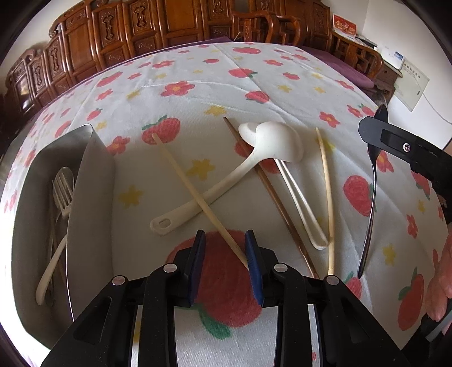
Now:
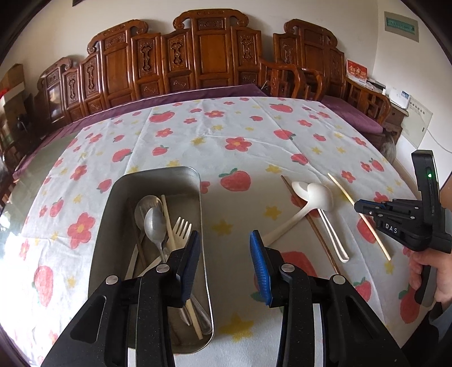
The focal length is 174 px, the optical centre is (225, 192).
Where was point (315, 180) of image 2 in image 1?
[274, 120]
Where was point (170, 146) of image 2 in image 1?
[104, 107]
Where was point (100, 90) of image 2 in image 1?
[66, 69]
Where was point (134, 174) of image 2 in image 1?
[48, 147]
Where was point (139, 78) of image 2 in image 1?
[103, 48]
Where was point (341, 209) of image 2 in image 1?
[316, 161]
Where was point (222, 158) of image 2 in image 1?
[153, 107]
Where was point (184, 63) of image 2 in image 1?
[148, 25]
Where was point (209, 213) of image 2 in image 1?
[120, 177]
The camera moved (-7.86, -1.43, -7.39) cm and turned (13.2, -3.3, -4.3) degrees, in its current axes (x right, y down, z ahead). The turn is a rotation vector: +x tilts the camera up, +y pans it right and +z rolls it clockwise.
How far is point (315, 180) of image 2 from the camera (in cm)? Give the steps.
Match in image 1: (274, 120)
Lens distortion: too large to triangulate
Depth by eye ≈ 27.8 cm
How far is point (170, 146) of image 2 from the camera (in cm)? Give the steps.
Match in image 1: (104, 107)
Lens distortion: too large to triangulate
Depth by eye ≈ 34.9 cm
